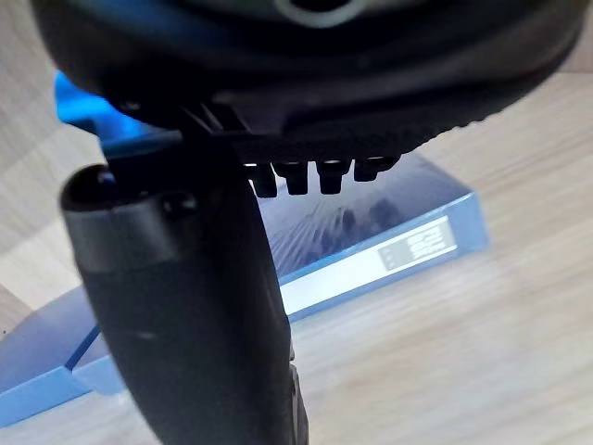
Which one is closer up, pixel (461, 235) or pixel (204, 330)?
pixel (204, 330)
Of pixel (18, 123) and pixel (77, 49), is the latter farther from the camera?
no
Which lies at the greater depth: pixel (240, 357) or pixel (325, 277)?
pixel (325, 277)
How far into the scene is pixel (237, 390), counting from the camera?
about 6.1 centimeters
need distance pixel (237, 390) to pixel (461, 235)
about 16.7 centimeters
